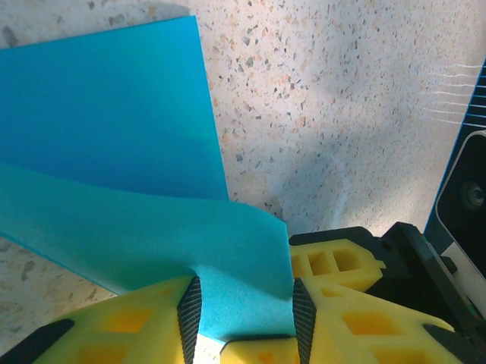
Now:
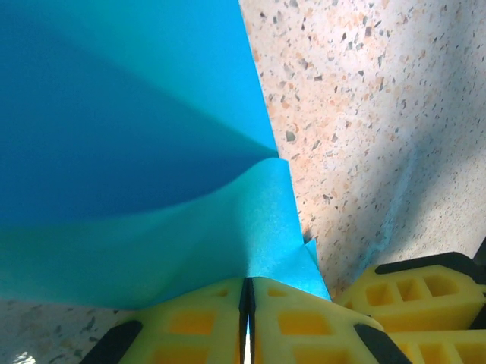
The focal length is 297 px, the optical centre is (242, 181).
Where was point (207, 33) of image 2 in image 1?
[185, 89]
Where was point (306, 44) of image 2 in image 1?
[249, 95]
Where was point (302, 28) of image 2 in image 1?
[246, 85]
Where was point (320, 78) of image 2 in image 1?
[260, 117]
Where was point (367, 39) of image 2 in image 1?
[292, 91]
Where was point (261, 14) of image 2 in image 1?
[219, 76]
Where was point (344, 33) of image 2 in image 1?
[275, 87]
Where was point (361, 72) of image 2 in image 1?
[289, 113]
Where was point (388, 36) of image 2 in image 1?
[307, 89]
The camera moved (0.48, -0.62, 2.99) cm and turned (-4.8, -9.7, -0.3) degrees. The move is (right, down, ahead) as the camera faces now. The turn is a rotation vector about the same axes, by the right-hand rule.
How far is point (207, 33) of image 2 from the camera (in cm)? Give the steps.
Match in image 1: (185, 89)
Lens distortion: small
Without the rotation = (185, 89) rotated by (4.8, 9.7, 0.3) degrees = (236, 63)
Parallax in y = 63 - 33 = 30 px
Pixels from centre = 63 - 181 = -118 px
Depth = (focal length × move down - pixels from centre × move ahead) / parallax = (297 × (-0.62) - (-118) × 2.99) / 30 = (-184.14 - (-352.82)) / 30 = 168.68 / 30 = 5.6 cm
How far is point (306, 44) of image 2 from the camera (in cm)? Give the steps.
Match in image 1: (249, 95)
Lens distortion: small
Without the rotation = (249, 95) rotated by (4.8, 9.7, 0.3) degrees = (302, 65)
Parallax in y = 65 - 44 = 21 px
Pixels from centre = 65 - 181 = -116 px
Depth = (focal length × move down - pixels from centre × move ahead) / parallax = (297 × (-0.62) - (-116) × 2.99) / 21 = (-184.14 - (-346.84)) / 21 = 162.7 / 21 = 7.7 cm
